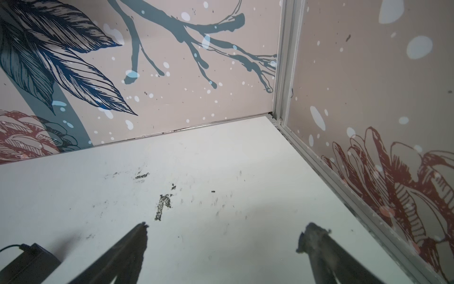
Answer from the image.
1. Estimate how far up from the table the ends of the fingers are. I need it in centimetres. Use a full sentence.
To bring its tips level with the table, the hand must descend 13.7 cm.
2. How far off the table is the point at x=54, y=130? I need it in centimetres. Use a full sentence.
The point at x=54, y=130 is 4.1 cm above the table.
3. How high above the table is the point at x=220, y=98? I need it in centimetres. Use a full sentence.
The point at x=220, y=98 is 5.2 cm above the table.
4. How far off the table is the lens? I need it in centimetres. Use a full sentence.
The camera is 23.3 cm above the table.
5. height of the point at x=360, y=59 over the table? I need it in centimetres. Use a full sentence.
Relative to the table, the height of the point at x=360, y=59 is 16.8 cm.
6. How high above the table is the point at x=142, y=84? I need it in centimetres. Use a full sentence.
The point at x=142, y=84 is 11.9 cm above the table.
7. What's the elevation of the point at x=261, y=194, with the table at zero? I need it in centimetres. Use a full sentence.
The point at x=261, y=194 is 0.0 cm above the table.
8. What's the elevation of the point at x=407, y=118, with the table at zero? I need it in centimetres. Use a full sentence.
The point at x=407, y=118 is 11.5 cm above the table.
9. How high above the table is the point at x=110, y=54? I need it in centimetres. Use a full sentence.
Relative to the table, the height of the point at x=110, y=54 is 19.1 cm.
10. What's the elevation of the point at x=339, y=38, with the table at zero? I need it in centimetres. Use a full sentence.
Measured up from the table, the point at x=339, y=38 is at 19.3 cm.
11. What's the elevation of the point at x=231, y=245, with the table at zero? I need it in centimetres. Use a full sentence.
Relative to the table, the height of the point at x=231, y=245 is 0.0 cm.
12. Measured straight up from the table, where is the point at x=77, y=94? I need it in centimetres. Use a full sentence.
The point at x=77, y=94 is 11.6 cm above the table.
